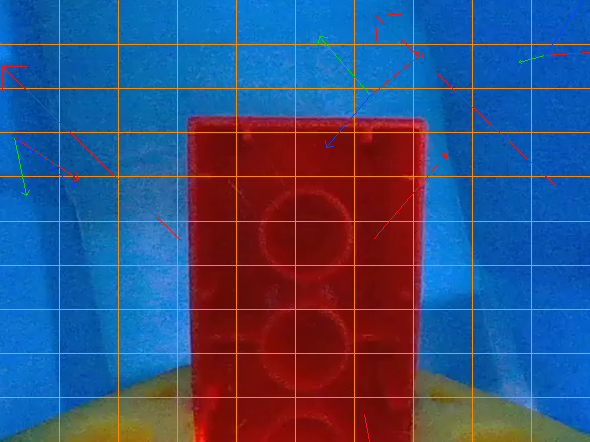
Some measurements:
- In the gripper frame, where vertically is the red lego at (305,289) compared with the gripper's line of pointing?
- Up 2.7 cm.
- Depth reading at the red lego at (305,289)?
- 7.7 cm.
